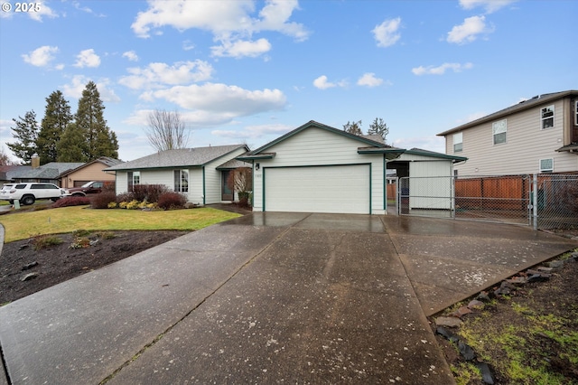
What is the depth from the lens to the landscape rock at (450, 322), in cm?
265.8
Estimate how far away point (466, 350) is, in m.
2.17
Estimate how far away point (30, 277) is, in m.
4.76
